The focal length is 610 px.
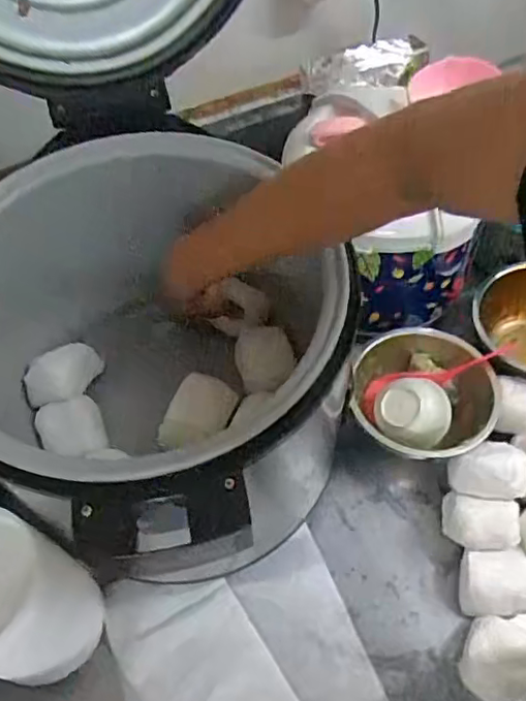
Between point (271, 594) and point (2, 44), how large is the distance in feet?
1.982

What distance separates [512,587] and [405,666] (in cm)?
13.6

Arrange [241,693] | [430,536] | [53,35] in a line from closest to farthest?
1. [53,35]
2. [241,693]
3. [430,536]

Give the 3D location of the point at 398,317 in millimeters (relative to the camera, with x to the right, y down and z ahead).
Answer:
(172, -41, 786)

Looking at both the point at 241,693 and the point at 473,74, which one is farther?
the point at 473,74

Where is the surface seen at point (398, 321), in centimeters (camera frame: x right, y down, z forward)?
(17.4, -3.6, 79.3)

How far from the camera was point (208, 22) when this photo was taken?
0.555 m

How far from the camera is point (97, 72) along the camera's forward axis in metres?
0.572

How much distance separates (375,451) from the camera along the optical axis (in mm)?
742

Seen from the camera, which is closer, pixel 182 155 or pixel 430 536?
pixel 182 155

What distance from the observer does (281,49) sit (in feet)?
3.353

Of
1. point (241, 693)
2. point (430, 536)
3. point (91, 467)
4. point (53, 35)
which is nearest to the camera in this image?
point (91, 467)

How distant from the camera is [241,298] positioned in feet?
2.213

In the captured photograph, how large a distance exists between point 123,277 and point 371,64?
0.460 meters

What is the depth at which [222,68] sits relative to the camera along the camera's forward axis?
1009mm

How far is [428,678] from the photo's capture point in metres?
0.611

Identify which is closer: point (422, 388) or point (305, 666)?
point (305, 666)

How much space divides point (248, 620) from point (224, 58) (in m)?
0.834

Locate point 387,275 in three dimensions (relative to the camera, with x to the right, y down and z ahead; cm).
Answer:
(14.3, -8.7, 71.7)

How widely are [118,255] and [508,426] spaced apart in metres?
0.484

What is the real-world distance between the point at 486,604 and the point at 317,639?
179 millimetres

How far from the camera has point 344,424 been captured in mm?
737

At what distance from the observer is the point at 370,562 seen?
2.240 feet
